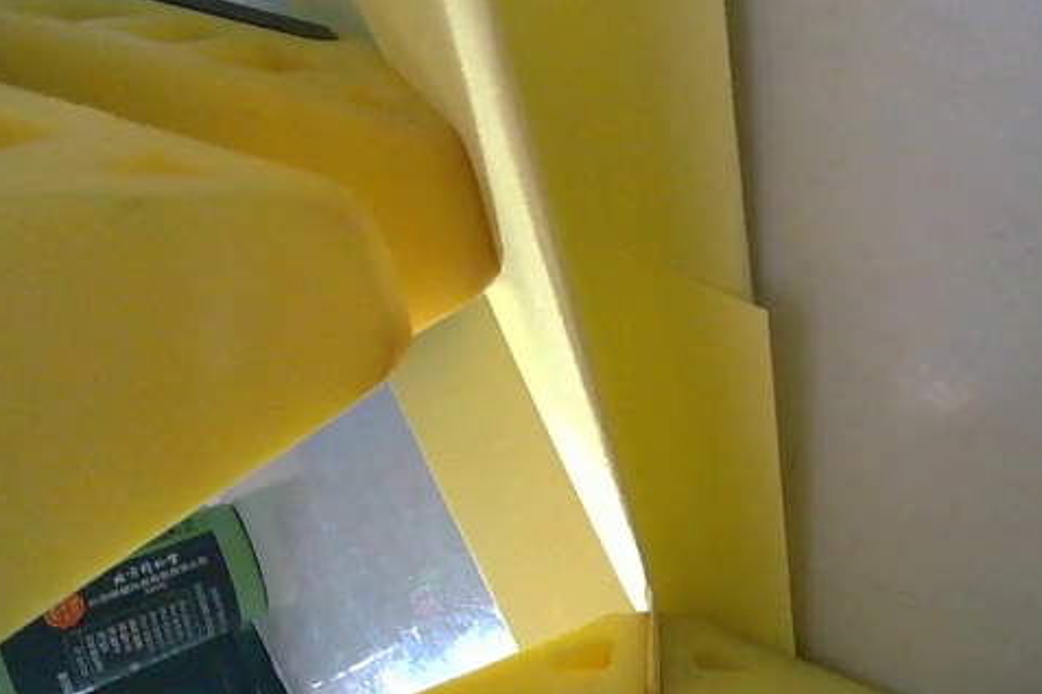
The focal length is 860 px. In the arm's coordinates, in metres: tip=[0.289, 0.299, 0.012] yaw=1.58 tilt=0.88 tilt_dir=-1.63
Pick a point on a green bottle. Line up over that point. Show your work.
Green bottle: pixel (188, 588)
Going straight down, the gripper lands at: (685, 639)
Offset right in the image: about -0.253 m
Offset up in the image: about -0.144 m (measured in the arm's xy plane; from this camera angle, the point appears above the landing spot)
Image right, in the arm's axes = (cos(yaw), sin(yaw)) = (cos(1.58), sin(1.58)) = (-0.009, 1.000)
Image up, in the arm's axes = (-sin(yaw), cos(yaw)) = (-1.000, -0.009)
Move = offset right * image right + offset up * image up = -0.253 * (-0.009, 1.000) + (-0.144) * (-1.000, -0.009) = (0.146, -0.252) m
Target = tip + move = (0.289, 0.299) + (0.146, -0.252) = (0.435, 0.047) m
Length of the move = sqrt(0.146^2 + (-0.252)^2) = 0.291 m
Already lined up (within 0.02 m)? 0.291 >= 0.02, so no
